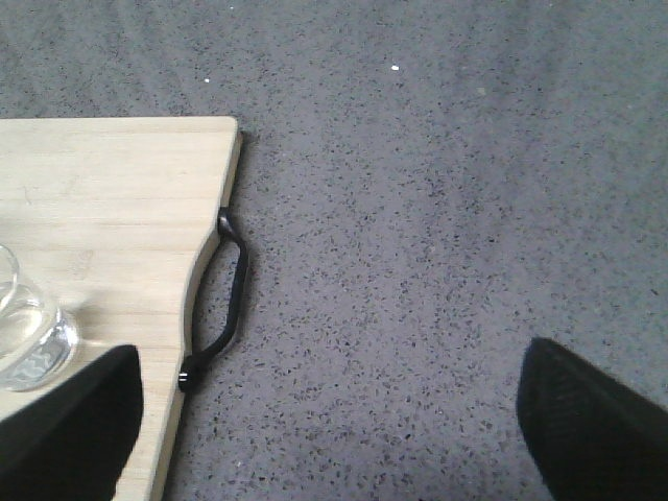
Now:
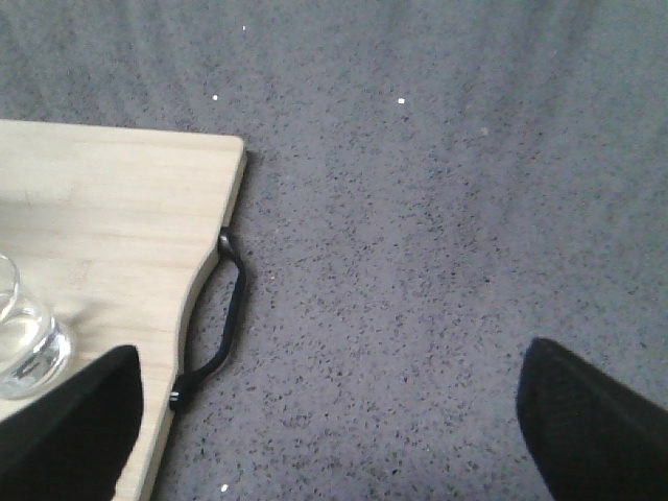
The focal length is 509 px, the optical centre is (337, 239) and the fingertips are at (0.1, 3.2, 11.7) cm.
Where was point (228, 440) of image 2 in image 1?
[239, 417]
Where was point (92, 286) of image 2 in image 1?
[95, 275]
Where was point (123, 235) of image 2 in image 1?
[123, 223]
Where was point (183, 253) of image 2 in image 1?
[183, 236]
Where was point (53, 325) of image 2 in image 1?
[59, 315]
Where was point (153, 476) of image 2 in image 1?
[168, 457]
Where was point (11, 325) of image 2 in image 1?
[15, 317]
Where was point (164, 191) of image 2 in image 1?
[160, 177]
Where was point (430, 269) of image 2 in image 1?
[433, 234]
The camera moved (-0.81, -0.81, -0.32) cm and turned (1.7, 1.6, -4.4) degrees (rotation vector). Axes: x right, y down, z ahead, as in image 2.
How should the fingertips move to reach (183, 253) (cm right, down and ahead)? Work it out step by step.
Match in image 1: (183, 236)
Lens distortion: small
With the camera's turn undone = (183, 236) rotated by (-1.7, -1.6, 4.4) degrees = (167, 239)
Parallax in x = 167 − 183 = -16 px
Pixels from centre = 167 − 337 = -170 px
Depth = (focal length × move right − pixels from centre × move ahead) / parallax = (509 × (-0.81) − (-170) × (-0.32)) / (-16) = (-412.29 − 54.4) / (-16) = -466.69 / (-16) = 29.2 cm
Right of the camera = (x − centre x) × depth / focal length = (183 − 337) × 29.2 / 509 = -8.8 cm
Down from the camera = (y − centre y) × depth / focal length = (253 − 239) × 29.2 / 509 = 0.8 cm
From the fingertips = (right, down, depth) − fingertips = (-8.8, 0.8, 29.2) − (0.1, 3.2, 11.7) = (-8.9, -2.4, 17.5) cm
Between the fingers? no
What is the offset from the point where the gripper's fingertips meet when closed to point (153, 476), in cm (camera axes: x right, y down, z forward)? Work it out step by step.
Match in image 1: (168, 457)
Lens distortion: small
With the camera's turn undone = (168, 457) rotated by (-1.7, -1.6, 4.4) degrees = (132, 463)
Parallax in x = 132 − 153 = -21 px
Pixels from centre = 132 − 337 = -205 px
Depth = (focal length × move right − pixels from centre × move ahead) / parallax = (509 × (-0.81) − (-205) × (-0.32)) / (-21) = (-412.29 − 65.6) / (-21) = -477.89 / (-21) = 22.8 cm
Right of the camera ≈ -8.1 cm
Down from the camera ≈ 10.5 cm
From the fingertips = (right, down, depth) − fingertips = (-8.1, 10.5, 22.8) − (0.1, 3.2, 11.7) = (-8.2, 7.3, 11.1) cm
Between the fingers? no
